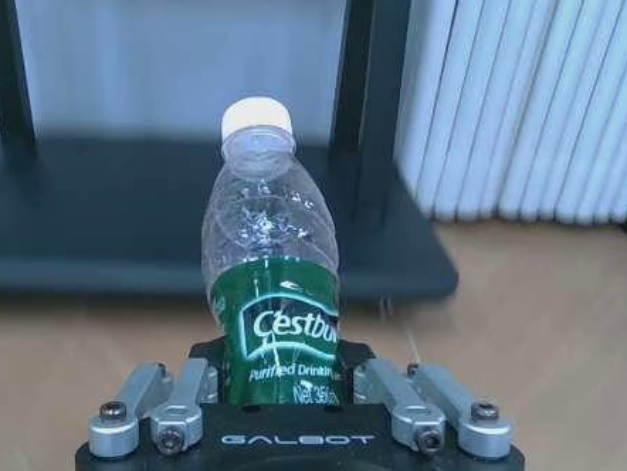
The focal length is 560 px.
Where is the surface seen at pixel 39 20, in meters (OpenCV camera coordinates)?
(-0.453, -0.356, 0.868)

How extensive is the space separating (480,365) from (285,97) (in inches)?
21.59

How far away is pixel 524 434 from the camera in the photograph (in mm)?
588

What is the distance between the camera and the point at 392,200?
807mm

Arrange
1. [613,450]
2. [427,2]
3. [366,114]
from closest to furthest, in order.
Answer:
[613,450] → [366,114] → [427,2]

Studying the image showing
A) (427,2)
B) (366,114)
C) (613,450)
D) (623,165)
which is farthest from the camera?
(623,165)

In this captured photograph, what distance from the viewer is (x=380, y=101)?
0.689 metres

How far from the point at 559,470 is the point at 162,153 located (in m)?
0.680

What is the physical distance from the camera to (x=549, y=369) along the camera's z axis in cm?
68.1

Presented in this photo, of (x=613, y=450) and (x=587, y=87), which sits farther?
(x=587, y=87)

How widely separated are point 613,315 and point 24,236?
0.769m

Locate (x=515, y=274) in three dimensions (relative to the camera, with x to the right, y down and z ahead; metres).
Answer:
(0.289, 0.056, 0.840)

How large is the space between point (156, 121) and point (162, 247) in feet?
1.307

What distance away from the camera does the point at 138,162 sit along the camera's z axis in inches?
33.40

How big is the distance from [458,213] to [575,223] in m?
0.215

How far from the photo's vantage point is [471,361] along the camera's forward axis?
67.9 centimetres

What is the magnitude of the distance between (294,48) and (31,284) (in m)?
0.577

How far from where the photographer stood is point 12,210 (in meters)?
0.687

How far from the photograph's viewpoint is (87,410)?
548 mm

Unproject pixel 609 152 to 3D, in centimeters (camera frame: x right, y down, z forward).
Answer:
(45.2, -12.8, 90.5)

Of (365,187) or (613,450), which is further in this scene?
(365,187)

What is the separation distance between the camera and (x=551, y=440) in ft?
1.947

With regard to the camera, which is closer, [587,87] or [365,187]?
[365,187]
